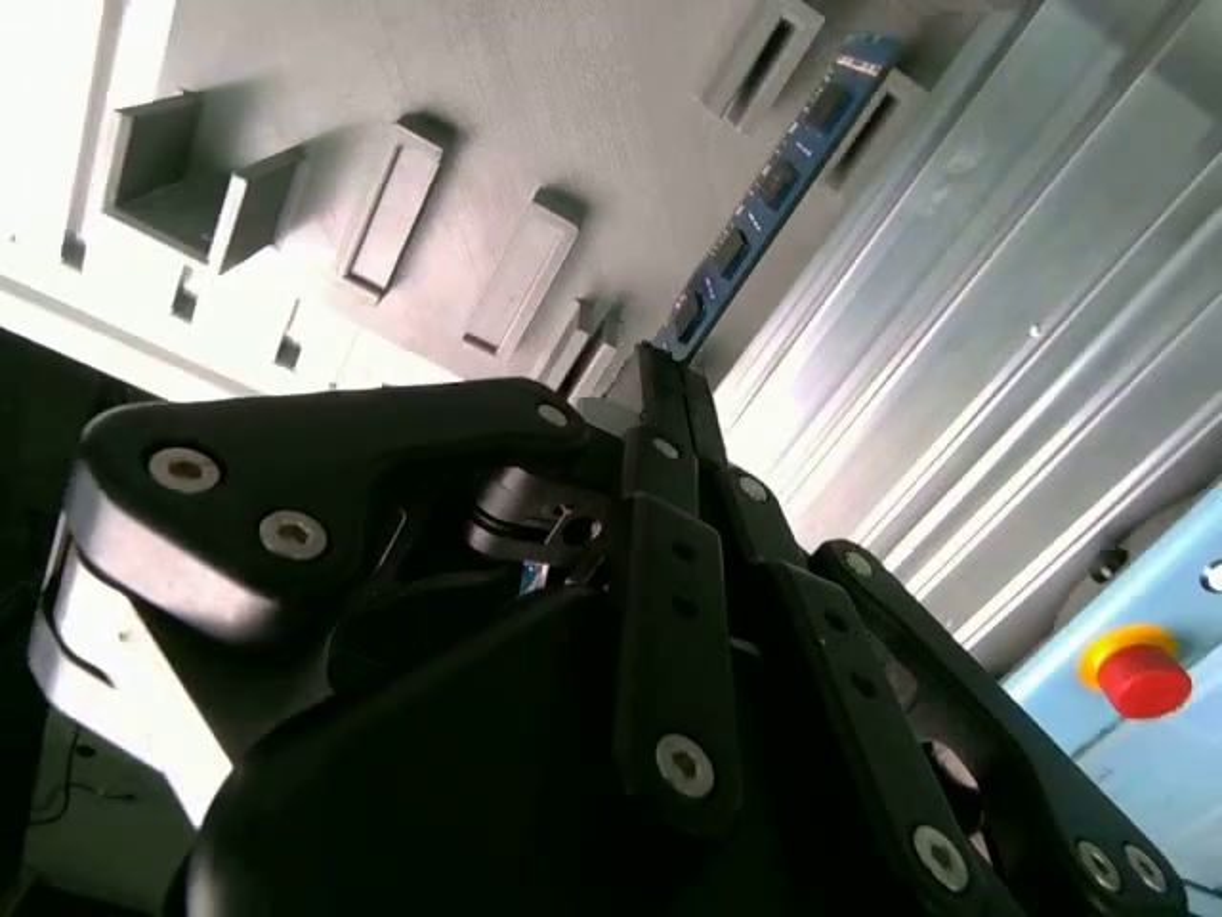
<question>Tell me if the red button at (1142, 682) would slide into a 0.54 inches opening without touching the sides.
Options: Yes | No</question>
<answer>No</answer>
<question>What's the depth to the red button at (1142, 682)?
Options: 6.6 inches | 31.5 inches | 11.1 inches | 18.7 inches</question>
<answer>11.1 inches</answer>
